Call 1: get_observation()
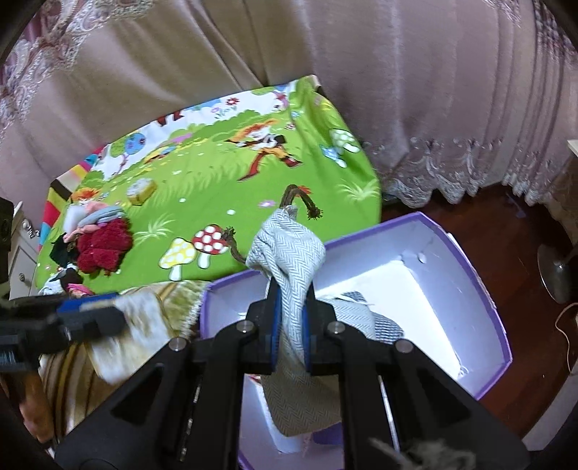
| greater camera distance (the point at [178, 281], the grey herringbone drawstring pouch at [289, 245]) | The point at [178, 281]. |
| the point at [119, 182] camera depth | 50.3 centimetres. |
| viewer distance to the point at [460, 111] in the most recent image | 55.6 centimetres. |
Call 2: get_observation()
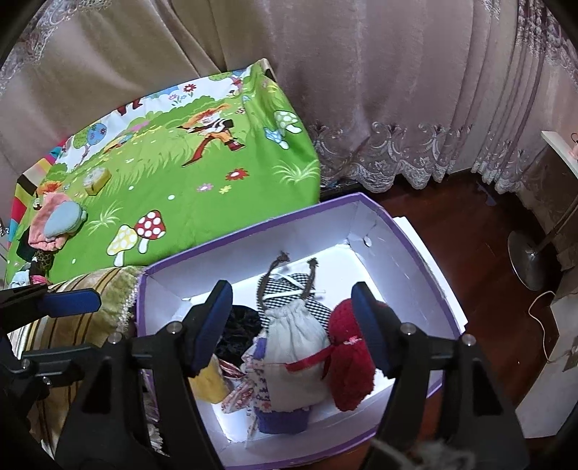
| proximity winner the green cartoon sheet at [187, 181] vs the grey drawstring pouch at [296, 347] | The grey drawstring pouch. |
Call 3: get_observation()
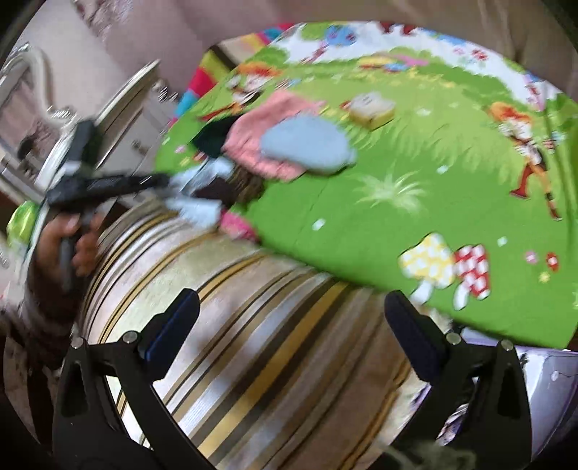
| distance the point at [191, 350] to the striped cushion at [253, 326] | 5.6 centimetres. |
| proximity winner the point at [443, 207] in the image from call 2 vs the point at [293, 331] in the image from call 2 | The point at [293, 331] in the image from call 2. |
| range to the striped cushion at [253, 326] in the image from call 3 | 15.4 centimetres. |
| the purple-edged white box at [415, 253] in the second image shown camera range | 21.9 centimetres. |
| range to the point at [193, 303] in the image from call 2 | 30.6 centimetres. |
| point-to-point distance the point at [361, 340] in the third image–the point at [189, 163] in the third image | 39.7 centimetres. |
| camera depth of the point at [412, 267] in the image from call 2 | 22.9 centimetres. |
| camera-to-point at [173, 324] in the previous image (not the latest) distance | 7.4 centimetres. |
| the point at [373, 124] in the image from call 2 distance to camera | 74.9 centimetres. |
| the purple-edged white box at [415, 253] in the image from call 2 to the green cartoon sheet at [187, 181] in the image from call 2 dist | 33.8 centimetres. |
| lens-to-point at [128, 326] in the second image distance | 16.9 centimetres. |
